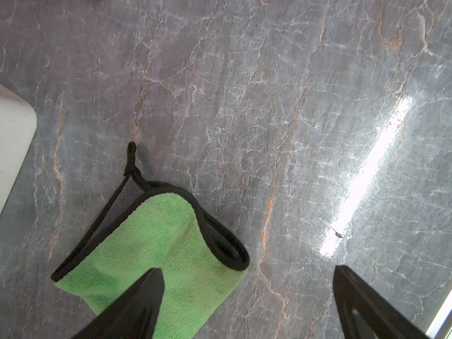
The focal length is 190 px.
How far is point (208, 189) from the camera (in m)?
0.211
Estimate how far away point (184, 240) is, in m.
0.181
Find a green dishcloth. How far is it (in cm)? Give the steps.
Position in the image: (155, 244)
Edge pixels: (98, 216), (221, 304)
Size in pixels = √((221 - 98)² + (304 - 216)²) = 151 px
Real size ≈ 15.7 cm
Distance from the camera = focal length × real size / size in pixels = 190 × 15.7 / 151 = 19.8 cm
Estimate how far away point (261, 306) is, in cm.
20.6
